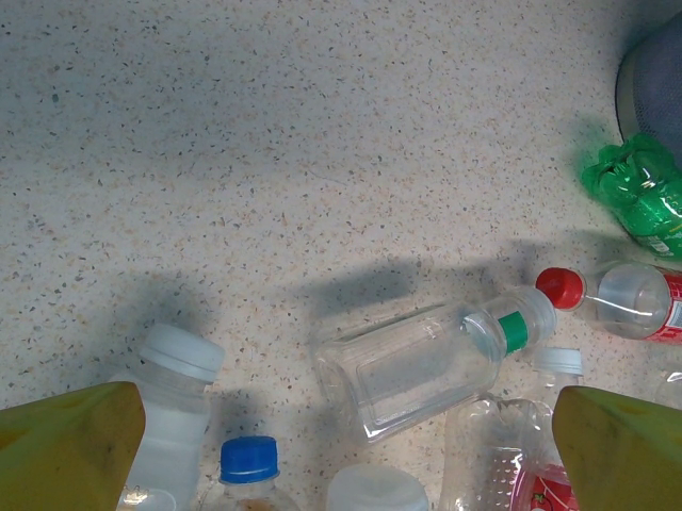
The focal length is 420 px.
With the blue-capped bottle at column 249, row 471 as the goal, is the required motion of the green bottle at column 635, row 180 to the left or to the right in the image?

Left

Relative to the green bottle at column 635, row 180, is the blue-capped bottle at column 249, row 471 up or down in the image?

Down

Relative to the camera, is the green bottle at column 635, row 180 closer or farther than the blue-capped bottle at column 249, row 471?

Farther

